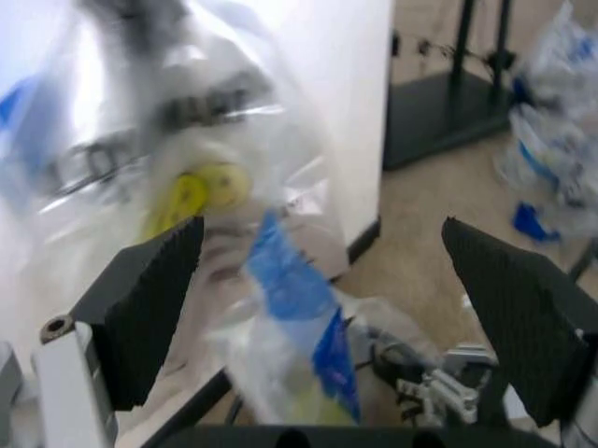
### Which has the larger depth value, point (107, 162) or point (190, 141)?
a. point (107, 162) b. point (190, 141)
b.

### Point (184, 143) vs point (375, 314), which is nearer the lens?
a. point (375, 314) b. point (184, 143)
a.

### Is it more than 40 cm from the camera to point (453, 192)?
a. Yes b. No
a.

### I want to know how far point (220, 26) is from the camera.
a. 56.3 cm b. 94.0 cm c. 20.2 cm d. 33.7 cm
d.

